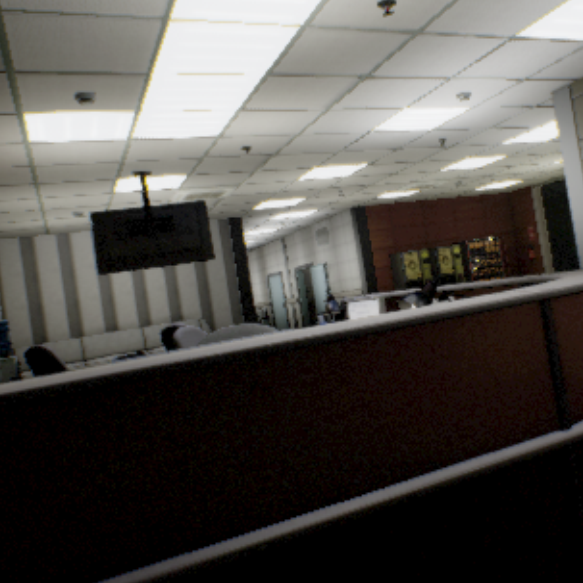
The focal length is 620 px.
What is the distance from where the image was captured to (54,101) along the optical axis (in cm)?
564

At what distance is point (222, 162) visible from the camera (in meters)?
8.79

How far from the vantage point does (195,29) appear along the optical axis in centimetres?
448

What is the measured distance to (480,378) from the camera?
170cm

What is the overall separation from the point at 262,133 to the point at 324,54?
241 cm

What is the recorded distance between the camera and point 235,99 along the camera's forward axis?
6105 mm

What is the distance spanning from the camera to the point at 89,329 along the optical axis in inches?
536

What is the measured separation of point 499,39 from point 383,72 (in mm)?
1122

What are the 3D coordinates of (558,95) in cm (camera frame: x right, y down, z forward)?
(327, -240, 701)

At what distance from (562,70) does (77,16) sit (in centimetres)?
490

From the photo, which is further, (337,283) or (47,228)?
(337,283)

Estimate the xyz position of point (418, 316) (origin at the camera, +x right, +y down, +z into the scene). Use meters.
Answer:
(0.34, 0.06, 1.57)

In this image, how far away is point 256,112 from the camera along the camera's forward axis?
6.63m

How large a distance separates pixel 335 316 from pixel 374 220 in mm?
10805

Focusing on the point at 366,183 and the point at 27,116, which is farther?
the point at 366,183

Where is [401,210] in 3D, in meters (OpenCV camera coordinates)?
(3.00, -2.18, 16.07)

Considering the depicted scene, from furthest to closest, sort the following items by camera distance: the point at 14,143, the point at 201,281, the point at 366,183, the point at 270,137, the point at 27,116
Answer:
1. the point at 201,281
2. the point at 366,183
3. the point at 270,137
4. the point at 14,143
5. the point at 27,116

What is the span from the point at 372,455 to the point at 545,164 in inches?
508

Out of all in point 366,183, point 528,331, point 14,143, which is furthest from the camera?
point 366,183

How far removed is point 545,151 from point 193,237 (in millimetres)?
6959

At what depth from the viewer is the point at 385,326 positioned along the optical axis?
1539mm

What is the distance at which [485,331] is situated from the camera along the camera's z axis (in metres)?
1.72

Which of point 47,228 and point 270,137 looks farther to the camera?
point 47,228
